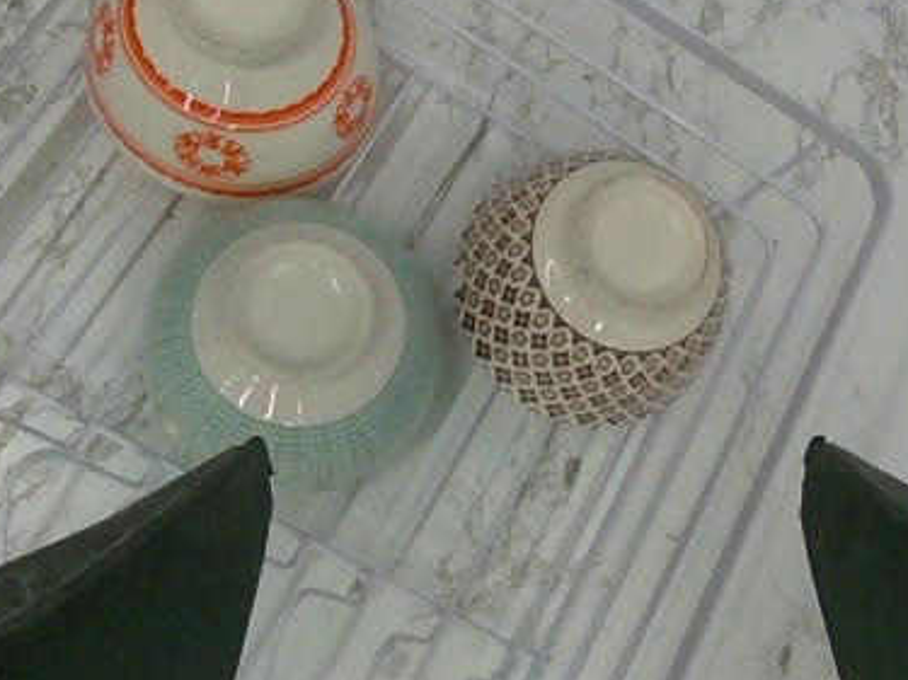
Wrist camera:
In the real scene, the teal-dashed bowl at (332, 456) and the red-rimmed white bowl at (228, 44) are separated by 14.5 cm, point to point.
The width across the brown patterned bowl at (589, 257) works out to 10.2 cm.
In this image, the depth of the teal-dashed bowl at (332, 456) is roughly 32.9 cm.
